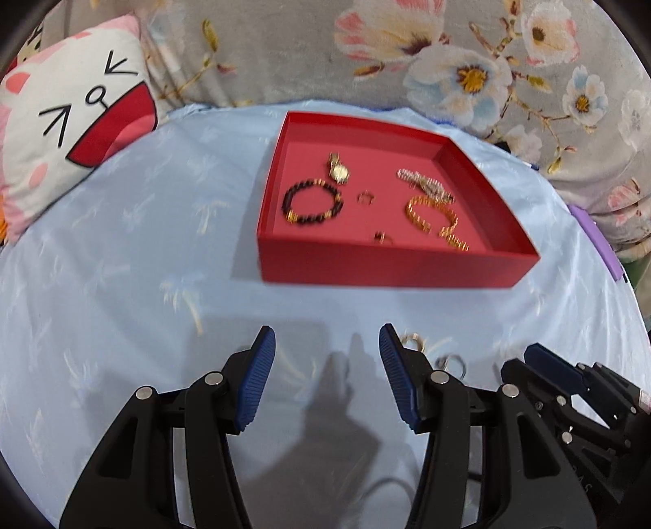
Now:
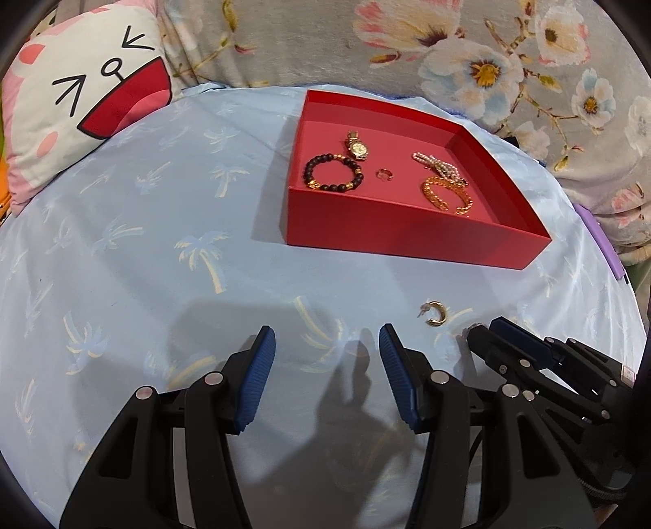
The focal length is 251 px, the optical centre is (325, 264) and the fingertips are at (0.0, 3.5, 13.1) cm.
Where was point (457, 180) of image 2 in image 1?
[442, 196]
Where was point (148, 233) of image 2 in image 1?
[135, 273]
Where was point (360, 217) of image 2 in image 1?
[337, 252]
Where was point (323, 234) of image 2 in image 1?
[300, 270]
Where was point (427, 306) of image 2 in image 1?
[405, 339]
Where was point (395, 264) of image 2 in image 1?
[374, 296]
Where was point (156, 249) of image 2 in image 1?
[142, 290]
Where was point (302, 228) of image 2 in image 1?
[276, 270]
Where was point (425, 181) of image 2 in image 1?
[408, 201]
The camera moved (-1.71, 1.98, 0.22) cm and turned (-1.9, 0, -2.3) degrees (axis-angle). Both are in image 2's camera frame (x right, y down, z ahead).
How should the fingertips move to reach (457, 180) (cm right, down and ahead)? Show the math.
Same point in image 1: (442, 196)
Lens distortion: too large to triangulate
Depth by eye ≈ 26.2 cm
Right of the camera ≈ 15.9 cm
Down from the camera ≈ -10.2 cm
Offset = (right, down, depth) - fingertips = (15.9, -10.2, 26.2) - (0.0, 3.5, 13.1) = (15.9, -13.7, 13.1) cm
Between the fingers? no
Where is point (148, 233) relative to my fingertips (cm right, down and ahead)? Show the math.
Same point in image 1: (135, 273)
Lens distortion: too large to triangulate
Depth by eye ≈ 15.9 cm
Right of the camera ≈ -13.8 cm
Down from the camera ≈ -2.4 cm
Offset = (right, down, depth) - fingertips = (-13.8, -2.4, 15.9) - (0.0, 3.5, 13.1) = (-13.8, -5.9, 2.8) cm
Between the fingers? no
